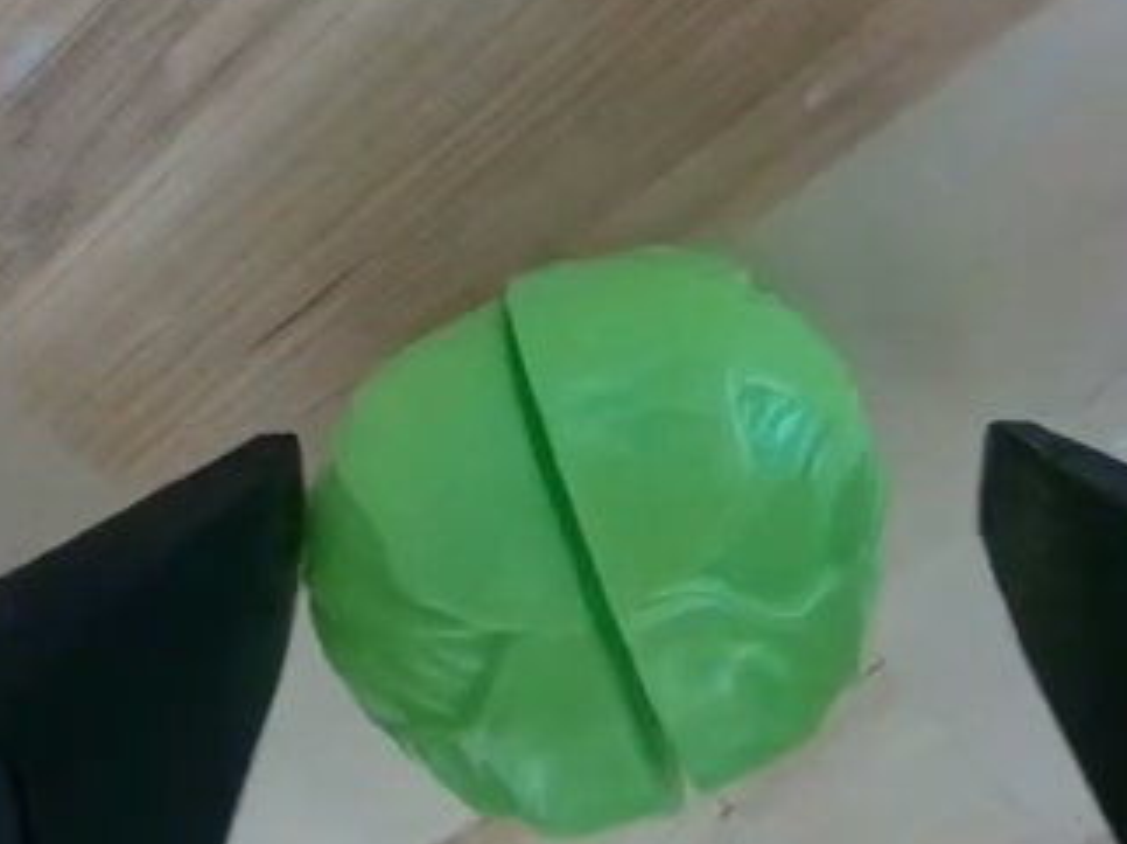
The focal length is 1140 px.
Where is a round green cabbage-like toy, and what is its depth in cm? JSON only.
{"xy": [603, 495], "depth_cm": 8.8}
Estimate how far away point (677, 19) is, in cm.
10.6
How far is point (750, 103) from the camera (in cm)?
10.8
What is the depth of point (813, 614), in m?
0.091
